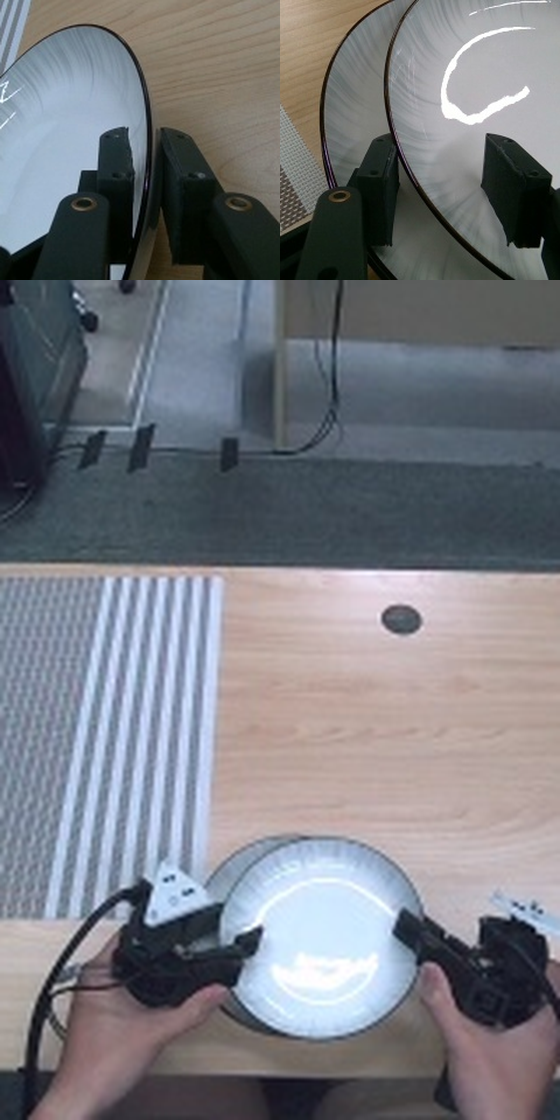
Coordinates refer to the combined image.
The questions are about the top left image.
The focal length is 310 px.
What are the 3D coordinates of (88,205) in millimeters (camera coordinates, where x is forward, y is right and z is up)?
(72, -12, -15)

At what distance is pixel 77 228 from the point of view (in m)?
0.062

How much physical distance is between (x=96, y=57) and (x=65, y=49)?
1.00 inches

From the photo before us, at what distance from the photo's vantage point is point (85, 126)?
17.6 centimetres

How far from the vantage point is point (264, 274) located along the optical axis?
52 mm

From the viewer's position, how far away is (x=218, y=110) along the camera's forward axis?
0.161 metres

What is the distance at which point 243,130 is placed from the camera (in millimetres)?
150

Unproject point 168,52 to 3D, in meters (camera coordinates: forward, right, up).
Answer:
(0.194, 0.017, 0.054)

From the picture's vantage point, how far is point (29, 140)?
204mm

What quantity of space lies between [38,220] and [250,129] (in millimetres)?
123

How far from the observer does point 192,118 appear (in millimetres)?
166

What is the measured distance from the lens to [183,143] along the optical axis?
0.314 feet

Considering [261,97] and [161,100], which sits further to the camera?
[161,100]

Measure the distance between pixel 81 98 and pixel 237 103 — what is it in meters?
0.085

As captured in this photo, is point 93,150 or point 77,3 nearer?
point 93,150

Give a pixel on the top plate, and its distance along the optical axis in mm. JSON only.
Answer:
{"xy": [51, 120], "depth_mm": 196}

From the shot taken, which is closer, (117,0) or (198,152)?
(198,152)

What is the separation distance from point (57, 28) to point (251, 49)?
182 mm
